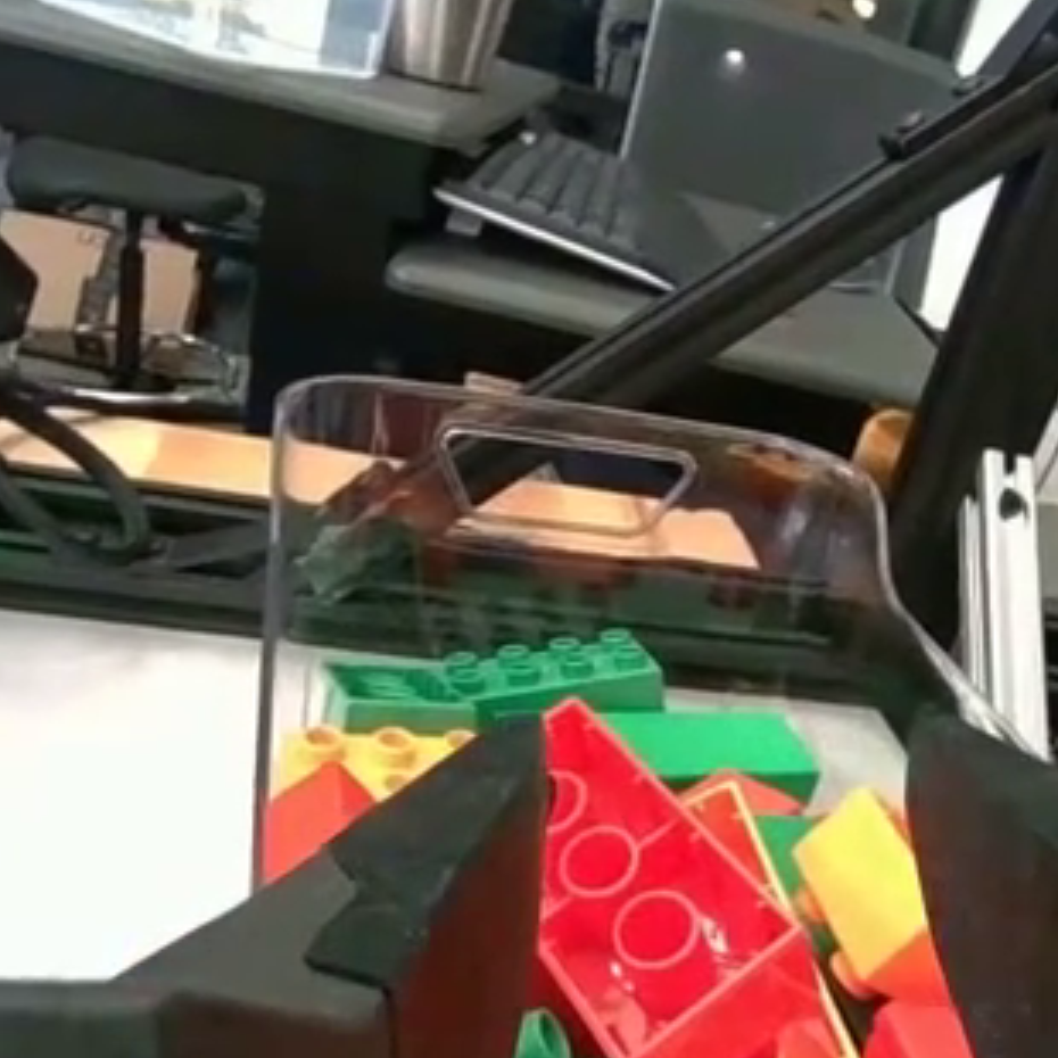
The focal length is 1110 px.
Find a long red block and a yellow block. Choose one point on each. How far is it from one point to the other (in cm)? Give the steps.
Long red block: pixel (916, 1052), depth: about 16.9 cm
Yellow block: pixel (861, 899), depth: about 19.0 cm
Gap across the image: about 1.8 cm
Depth gap = 19.0 - 16.9 = 2.1 cm
Straight-line distance = sqrt(gap across the image^2 + depth gap^2) = sqrt(1.8^2 + 2.1^2) = 2.8 cm
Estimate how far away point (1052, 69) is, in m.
0.324
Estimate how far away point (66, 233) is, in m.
2.451
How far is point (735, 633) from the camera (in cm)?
38.0
